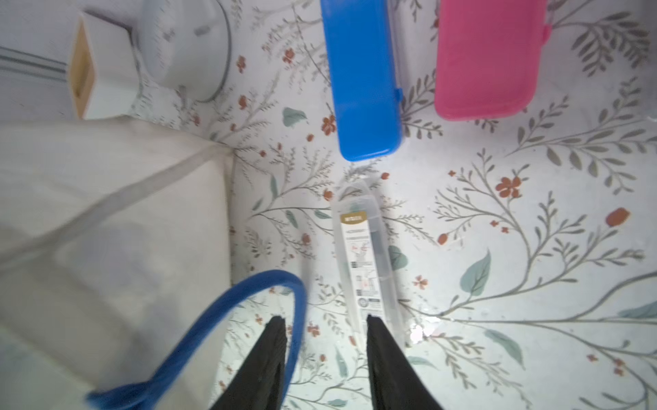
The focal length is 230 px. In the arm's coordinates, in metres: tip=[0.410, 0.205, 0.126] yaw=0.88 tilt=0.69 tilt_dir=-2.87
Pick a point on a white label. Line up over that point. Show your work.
White label: at (362, 256)
Going straight down, the gripper lands at: (405, 257)
Offset right in the image: about -0.028 m
Offset up in the image: about 0.000 m
Image right, in the arm's axes = (cos(yaw), sin(yaw)) = (cos(0.88), sin(0.88)) = (0.637, 0.771)
Image up, in the arm's axes = (-sin(yaw), cos(yaw)) = (-0.771, 0.637)
Move = offset right * image right + offset up * image up = -0.028 * (0.637, 0.771) + 0.000 * (-0.771, 0.637) = (-0.018, -0.022) m
New position = tip + move = (0.410, 0.205) + (-0.018, -0.022) = (0.392, 0.183) m
Length of the move = sqrt((-0.018)^2 + (-0.022)^2) = 0.028 m
Lined up before moving (within 0.02 m)? 0.028 >= 0.02, so no
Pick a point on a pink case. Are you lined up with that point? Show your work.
Pink case: at (490, 59)
Going straight down, the gripper lands at: (405, 257)
Offset right in the image: about 0.051 m
Offset up in the image: about 0.124 m
Image right, in the arm's axes = (cos(yaw), sin(yaw)) = (cos(0.88), sin(0.88)) = (0.637, 0.771)
Image up, in the arm's axes = (-sin(yaw), cos(yaw)) = (-0.771, 0.637)
Move = offset right * image right + offset up * image up = 0.051 * (0.637, 0.771) + 0.124 * (-0.771, 0.637) = (-0.063, 0.118) m
New position = tip + move = (0.410, 0.205) + (-0.063, 0.118) = (0.347, 0.323) m
Length of the move = sqrt((-0.063)^2 + 0.118^2) = 0.134 m
Lined up (within 0.02 m)? 0.134 >= 0.02, so no
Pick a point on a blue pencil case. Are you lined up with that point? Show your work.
Blue pencil case: at (365, 78)
Going straight down, the gripper lands at: (405, 257)
Offset right in the image: about -0.027 m
Offset up in the image: about 0.130 m
Image right, in the arm's axes = (cos(yaw), sin(yaw)) = (cos(0.88), sin(0.88)) = (0.637, 0.771)
Image up, in the arm's axes = (-sin(yaw), cos(yaw)) = (-0.771, 0.637)
Move = offset right * image right + offset up * image up = -0.027 * (0.637, 0.771) + 0.130 * (-0.771, 0.637) = (-0.117, 0.062) m
New position = tip + move = (0.410, 0.205) + (-0.117, 0.062) = (0.293, 0.267) m
Length of the move = sqrt((-0.117)^2 + 0.062^2) = 0.132 m
Lined up (within 0.02 m)? 0.132 >= 0.02, so no
